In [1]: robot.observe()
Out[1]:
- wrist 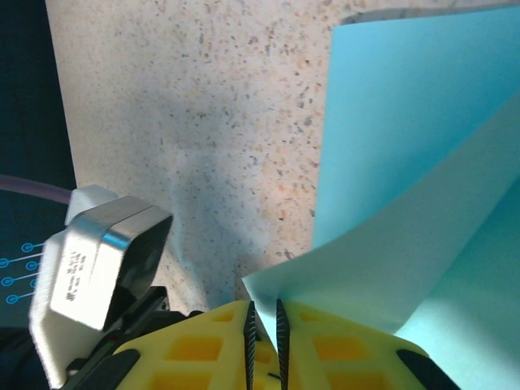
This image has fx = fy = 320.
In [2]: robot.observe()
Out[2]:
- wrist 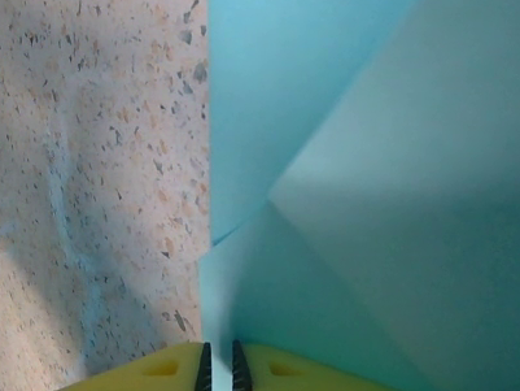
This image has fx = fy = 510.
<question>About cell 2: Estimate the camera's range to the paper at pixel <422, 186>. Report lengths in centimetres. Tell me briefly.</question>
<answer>Roughly 6.0 centimetres.</answer>
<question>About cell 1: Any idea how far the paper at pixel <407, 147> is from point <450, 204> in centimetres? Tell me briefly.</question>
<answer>Around 2.3 centimetres, point to point.</answer>
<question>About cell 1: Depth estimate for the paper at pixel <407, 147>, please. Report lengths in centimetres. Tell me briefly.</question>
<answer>Around 9.1 centimetres.</answer>
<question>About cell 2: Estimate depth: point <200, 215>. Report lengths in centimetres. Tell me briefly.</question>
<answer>Roughly 10.1 centimetres.</answer>
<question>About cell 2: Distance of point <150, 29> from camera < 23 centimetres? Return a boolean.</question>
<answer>true</answer>
